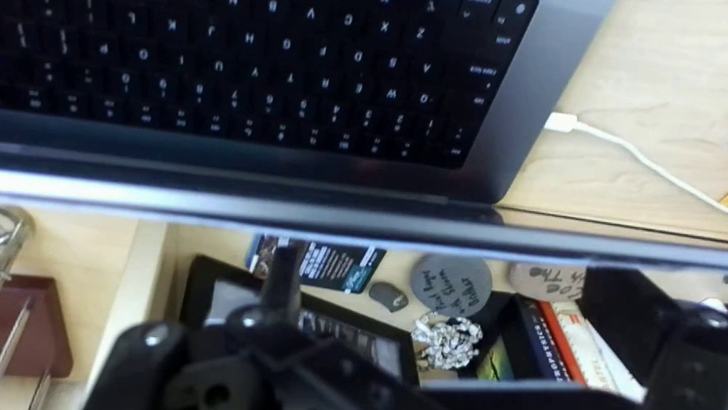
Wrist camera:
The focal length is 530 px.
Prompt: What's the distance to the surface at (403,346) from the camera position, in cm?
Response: roughly 42.7 cm

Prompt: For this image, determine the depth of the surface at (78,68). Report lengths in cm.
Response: roughly 26.5 cm

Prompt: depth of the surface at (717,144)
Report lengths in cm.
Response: roughly 36.7 cm

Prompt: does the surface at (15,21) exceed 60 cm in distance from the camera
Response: no

